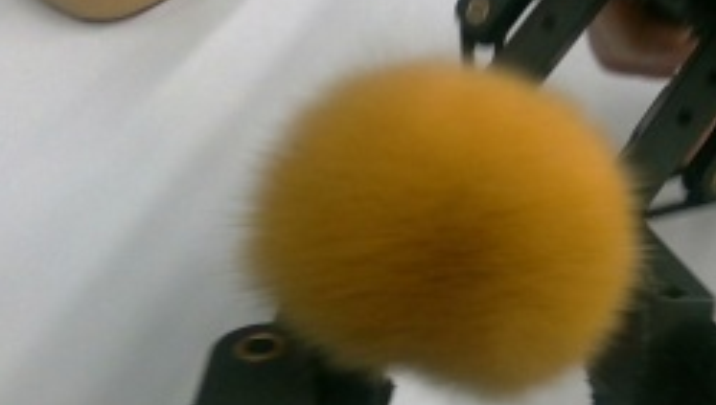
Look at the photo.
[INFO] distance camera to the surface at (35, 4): 0.30m
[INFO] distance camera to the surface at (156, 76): 0.29m
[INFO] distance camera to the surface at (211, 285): 0.23m
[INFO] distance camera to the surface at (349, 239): 0.07m
